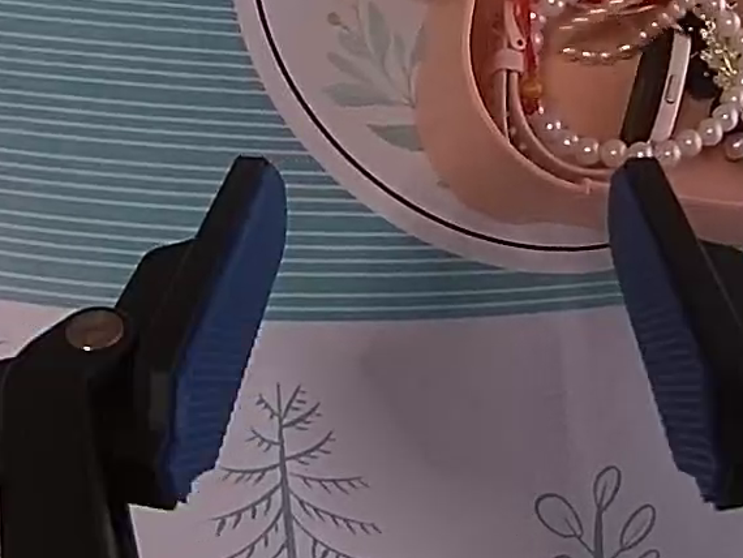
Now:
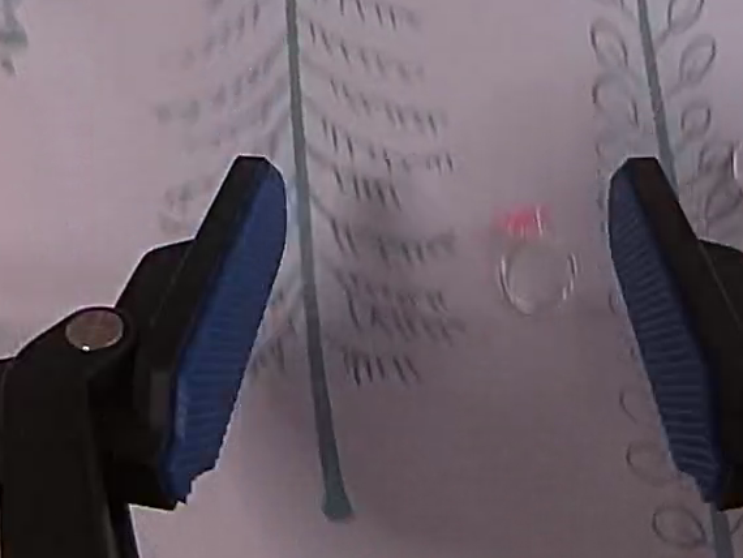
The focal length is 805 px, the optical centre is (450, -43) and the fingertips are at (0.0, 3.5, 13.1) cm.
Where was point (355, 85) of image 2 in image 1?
out of view
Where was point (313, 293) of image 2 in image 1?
out of view
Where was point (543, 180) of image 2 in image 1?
out of view
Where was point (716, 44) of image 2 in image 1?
[659, 555]
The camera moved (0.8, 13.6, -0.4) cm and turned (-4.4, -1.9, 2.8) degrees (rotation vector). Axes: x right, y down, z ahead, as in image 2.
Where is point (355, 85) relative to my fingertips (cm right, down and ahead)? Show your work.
Match in image 1: out of view, so can't triangulate
Estimated depth ~ 17.4 cm
Right of the camera = (x - centre x) * depth / focal length = (355 - 450) * 17.4 / 805 = -2.1 cm
Down from the camera = (y - centre y) * depth / focal length = (85 - (-43)) * 17.4 / 805 = 2.8 cm
Offset = (right, down, depth) - fingertips = (-2.1, 2.8, 17.4) - (0.0, 3.5, 13.1) = (-2.1, -0.7, 4.3) cm
Would closing now pinch that exact spot? no
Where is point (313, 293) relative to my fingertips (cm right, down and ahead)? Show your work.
Match in image 1: out of view, so can't triangulate
Estimated depth ~ 15.4 cm
Right of the camera ~ -2.8 cm
Down from the camera ~ 6.9 cm
Offset = (right, down, depth) - fingertips = (-2.8, 6.9, 15.4) - (0.0, 3.5, 13.1) = (-2.8, 3.4, 2.3) cm
Would closing now pinch that exact spot? no
